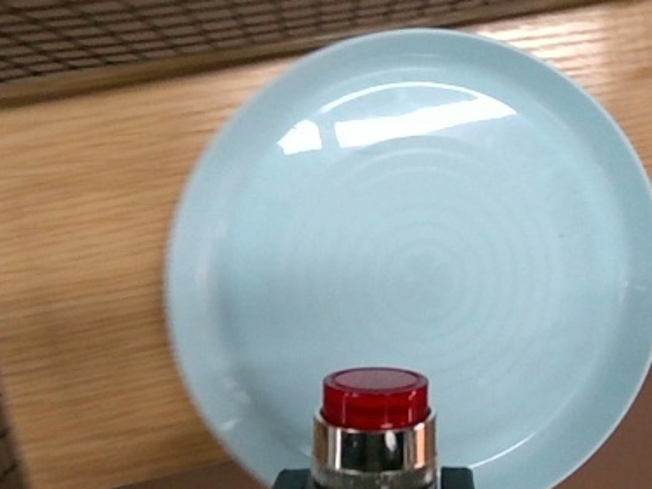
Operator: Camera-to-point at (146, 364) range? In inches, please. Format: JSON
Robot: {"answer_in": 10.3}
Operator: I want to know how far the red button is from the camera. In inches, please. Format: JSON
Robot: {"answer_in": 5.6}
